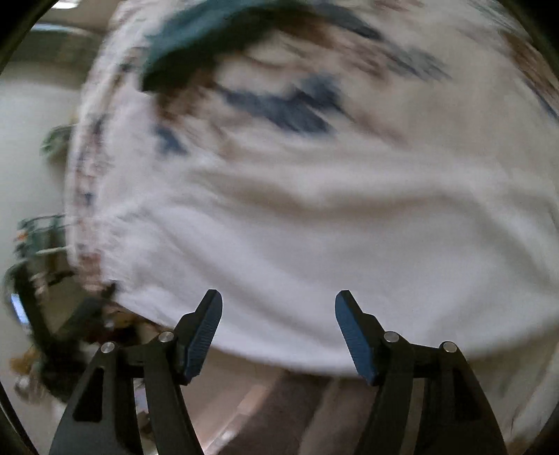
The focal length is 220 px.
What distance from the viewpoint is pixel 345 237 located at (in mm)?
226

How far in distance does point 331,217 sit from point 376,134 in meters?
0.107

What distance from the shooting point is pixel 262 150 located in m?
0.253

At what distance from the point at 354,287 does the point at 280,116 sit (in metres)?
0.223

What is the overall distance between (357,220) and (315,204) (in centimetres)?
4.9

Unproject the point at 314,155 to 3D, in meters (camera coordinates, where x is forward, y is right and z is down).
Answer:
(0.228, 0.041, -0.092)

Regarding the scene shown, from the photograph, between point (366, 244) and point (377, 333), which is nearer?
point (377, 333)

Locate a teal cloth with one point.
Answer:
(209,31)

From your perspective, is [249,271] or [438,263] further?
[249,271]

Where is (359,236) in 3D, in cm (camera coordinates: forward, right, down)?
(22.0, 8.6, -0.1)

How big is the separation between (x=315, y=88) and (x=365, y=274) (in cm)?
22.9

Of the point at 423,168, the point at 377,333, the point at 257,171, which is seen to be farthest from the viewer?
the point at 257,171

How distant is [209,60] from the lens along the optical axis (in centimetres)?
27.3

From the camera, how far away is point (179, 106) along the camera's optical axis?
0.308m

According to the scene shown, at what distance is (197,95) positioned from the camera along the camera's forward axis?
0.948ft

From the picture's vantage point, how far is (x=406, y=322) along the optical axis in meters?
0.203

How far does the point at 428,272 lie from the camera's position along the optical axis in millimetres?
190

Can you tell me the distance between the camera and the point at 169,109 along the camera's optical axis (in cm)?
31.8
